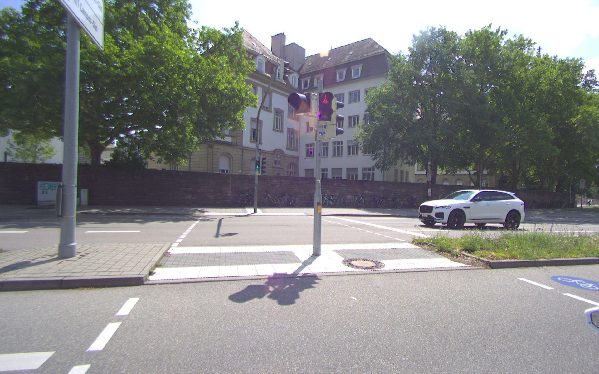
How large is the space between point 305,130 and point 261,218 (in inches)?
1254

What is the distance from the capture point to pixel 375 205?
26.1 meters

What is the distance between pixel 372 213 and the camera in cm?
1984

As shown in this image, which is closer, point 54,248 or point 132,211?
point 54,248

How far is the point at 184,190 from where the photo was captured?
68.2 feet

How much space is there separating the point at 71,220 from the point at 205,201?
16.4m

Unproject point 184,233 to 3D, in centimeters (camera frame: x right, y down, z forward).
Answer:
(-329, 120, 860)

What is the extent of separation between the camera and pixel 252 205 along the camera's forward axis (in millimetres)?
21583

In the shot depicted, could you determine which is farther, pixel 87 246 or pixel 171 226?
pixel 171 226

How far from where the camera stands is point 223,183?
71.6 ft

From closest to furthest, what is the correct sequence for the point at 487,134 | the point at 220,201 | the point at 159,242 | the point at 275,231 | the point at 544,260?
the point at 544,260 → the point at 159,242 → the point at 275,231 → the point at 220,201 → the point at 487,134

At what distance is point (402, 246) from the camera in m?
7.09

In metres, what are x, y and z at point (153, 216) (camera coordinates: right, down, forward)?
(-7.02, 1.23, 14.49)

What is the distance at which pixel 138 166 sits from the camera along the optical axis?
19653 mm

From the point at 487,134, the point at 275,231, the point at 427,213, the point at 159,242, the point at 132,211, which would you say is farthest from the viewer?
the point at 487,134

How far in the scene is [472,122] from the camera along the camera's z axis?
2572 cm

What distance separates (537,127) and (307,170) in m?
26.8

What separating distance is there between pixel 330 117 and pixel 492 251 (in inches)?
170

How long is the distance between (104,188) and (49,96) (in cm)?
700

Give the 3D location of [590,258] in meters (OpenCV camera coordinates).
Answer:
(6.03, 1.40, 6.41)

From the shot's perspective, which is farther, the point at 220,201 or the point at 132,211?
the point at 220,201

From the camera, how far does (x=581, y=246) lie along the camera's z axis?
7095 mm

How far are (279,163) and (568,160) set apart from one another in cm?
3396
